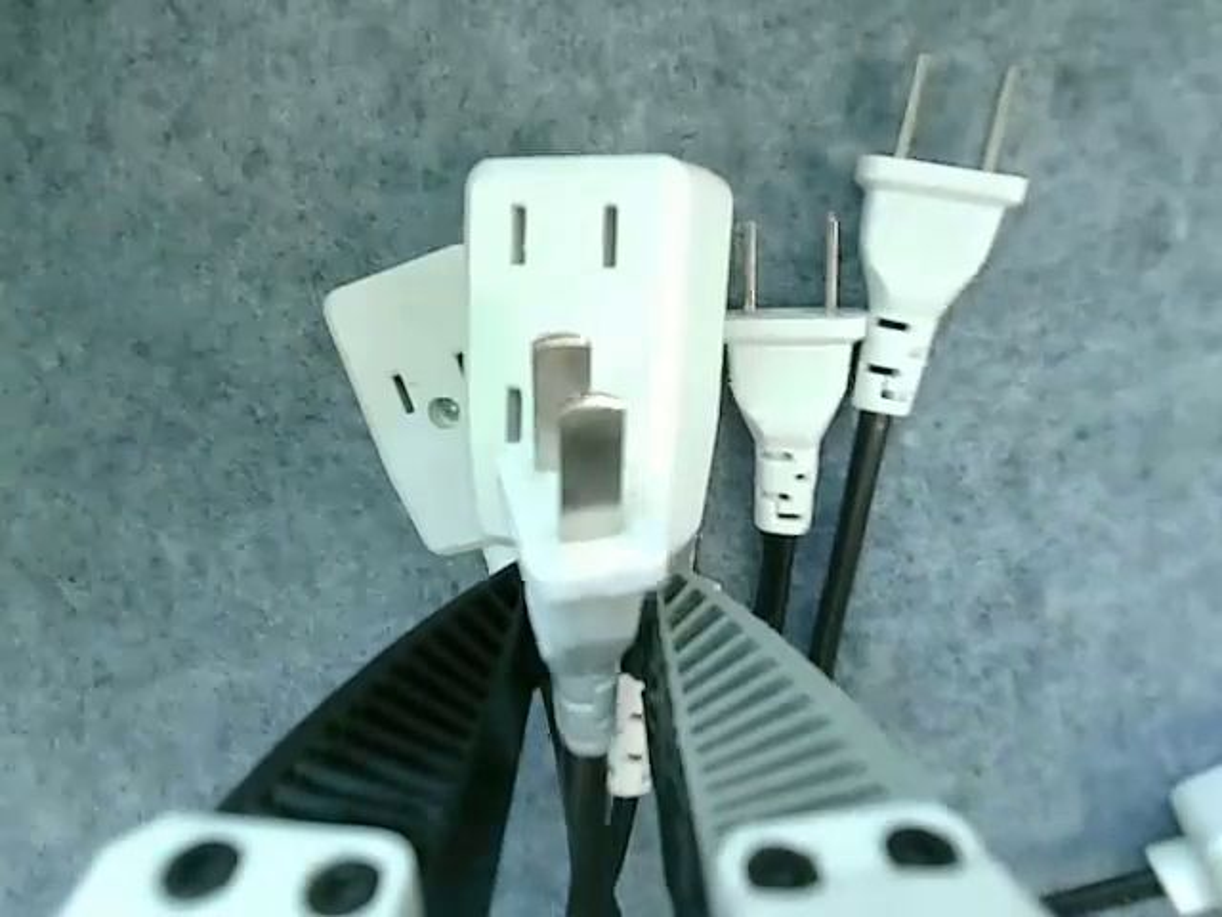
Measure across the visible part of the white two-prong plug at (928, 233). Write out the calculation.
Physical size ≈ 2.0 cm
Edge pixels: (865, 200), (983, 263)
Size in pixels = √((983 - 865)² + (263 - 200)²) = 134 px
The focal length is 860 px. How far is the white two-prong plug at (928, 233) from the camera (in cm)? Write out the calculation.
Depth = focal length · physical size / size in pixels = 860 · 2.0 / 134 = 12.8 cm
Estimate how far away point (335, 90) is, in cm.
15.4
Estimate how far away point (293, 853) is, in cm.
7.4
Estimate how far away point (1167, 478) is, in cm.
14.5
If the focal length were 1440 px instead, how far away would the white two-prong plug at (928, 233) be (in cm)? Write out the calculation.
Depth = focal length · physical size / size in pixels = 1440 · 2.0 / 134 = 21.5 cm
